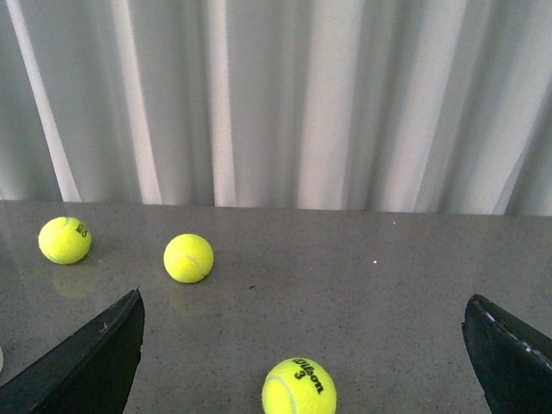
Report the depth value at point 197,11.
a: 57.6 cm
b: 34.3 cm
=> a
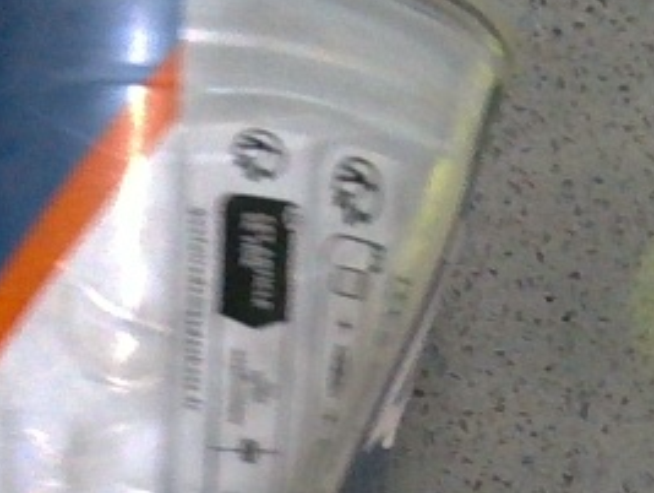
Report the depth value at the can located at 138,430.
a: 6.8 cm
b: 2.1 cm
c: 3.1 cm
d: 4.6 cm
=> a
